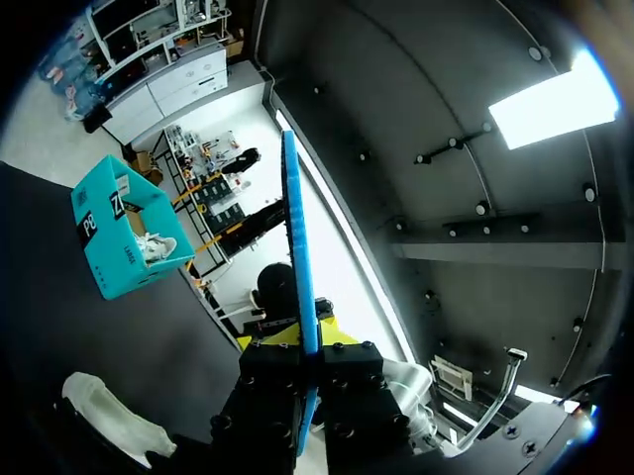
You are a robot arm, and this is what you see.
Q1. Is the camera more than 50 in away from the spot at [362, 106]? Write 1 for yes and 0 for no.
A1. 1

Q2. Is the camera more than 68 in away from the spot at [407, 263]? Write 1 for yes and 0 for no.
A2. 1

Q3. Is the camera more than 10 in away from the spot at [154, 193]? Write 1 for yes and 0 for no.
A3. 1

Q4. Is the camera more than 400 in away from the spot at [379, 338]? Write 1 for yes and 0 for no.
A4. 0

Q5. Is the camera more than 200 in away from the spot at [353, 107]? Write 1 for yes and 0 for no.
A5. 0

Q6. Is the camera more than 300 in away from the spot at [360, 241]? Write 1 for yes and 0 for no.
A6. 0

